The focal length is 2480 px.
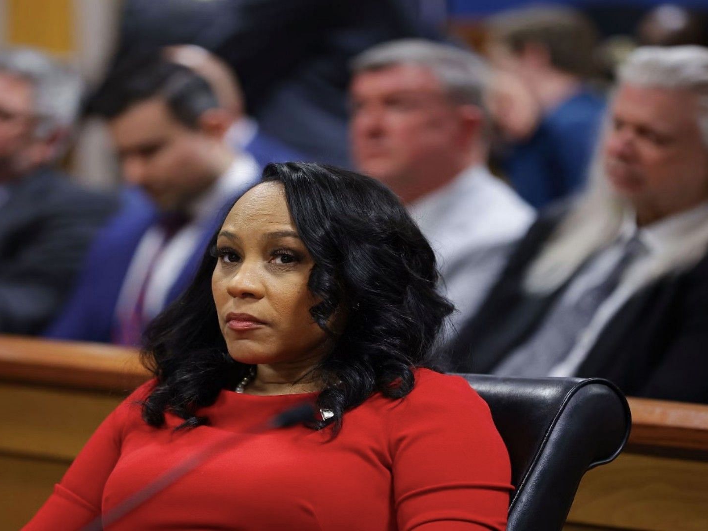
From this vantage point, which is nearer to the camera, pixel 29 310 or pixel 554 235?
pixel 554 235

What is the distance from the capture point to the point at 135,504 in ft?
8.34

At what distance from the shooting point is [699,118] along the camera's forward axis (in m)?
4.34

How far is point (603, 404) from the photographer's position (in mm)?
2748

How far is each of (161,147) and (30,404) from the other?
1756 millimetres

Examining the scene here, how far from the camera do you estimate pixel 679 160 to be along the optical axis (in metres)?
4.33

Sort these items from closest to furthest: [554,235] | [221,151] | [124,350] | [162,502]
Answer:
[162,502], [124,350], [554,235], [221,151]

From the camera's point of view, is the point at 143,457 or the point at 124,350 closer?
the point at 143,457

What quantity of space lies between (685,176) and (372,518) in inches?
75.6

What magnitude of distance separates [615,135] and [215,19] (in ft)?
13.5

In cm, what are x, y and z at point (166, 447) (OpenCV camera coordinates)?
(-21, 20, 276)

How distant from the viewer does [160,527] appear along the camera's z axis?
2662mm

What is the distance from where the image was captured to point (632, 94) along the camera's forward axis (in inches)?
176

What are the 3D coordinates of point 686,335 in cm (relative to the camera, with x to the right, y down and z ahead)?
(53, 11, 392)

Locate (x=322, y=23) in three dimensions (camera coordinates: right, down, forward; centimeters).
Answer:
(-11, -81, 826)

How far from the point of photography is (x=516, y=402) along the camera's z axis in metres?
2.81

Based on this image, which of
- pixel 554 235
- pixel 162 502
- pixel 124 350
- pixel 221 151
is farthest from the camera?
pixel 221 151

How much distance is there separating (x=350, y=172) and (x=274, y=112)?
17.7ft

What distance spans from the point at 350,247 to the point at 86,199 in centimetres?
375

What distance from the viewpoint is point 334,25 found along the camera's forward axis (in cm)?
823

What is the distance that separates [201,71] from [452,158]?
90 centimetres

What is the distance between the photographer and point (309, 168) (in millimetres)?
2793

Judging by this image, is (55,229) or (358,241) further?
(55,229)
